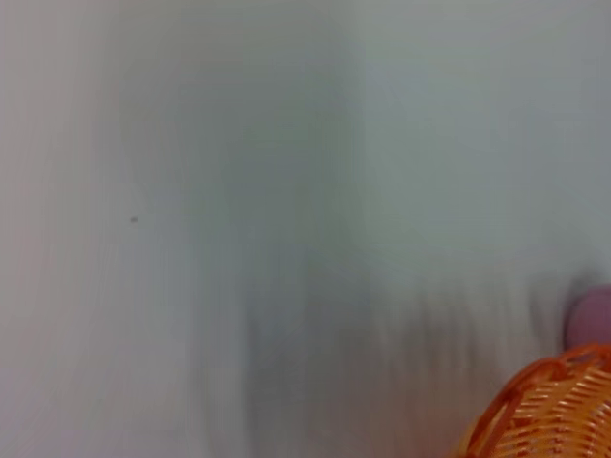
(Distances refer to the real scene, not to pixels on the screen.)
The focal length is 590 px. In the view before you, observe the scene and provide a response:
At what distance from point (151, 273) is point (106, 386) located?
3.4cm

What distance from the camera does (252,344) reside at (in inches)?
7.53

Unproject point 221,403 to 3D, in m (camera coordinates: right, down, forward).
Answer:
(-0.026, 0.053, 0.180)

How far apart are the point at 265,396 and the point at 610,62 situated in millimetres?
378

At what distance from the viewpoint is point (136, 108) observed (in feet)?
0.603

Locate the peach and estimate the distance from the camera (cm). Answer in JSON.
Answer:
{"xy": [594, 317], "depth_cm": 28.8}

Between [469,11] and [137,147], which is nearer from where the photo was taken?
[137,147]

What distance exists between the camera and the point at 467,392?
25.3 centimetres

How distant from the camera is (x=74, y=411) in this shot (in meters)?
0.153

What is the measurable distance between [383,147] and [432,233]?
0.146 ft

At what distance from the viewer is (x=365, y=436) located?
0.698 feet

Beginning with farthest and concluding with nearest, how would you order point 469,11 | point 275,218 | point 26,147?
point 469,11 → point 275,218 → point 26,147

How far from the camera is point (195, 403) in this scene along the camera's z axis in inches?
6.88

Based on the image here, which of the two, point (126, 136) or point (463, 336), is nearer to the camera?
point (126, 136)

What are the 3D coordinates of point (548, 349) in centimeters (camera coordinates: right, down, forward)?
(12.1, 6.0, 29.8)

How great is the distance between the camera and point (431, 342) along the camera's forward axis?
0.808ft

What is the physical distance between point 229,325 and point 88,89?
0.083m

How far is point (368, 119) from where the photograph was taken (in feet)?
0.827
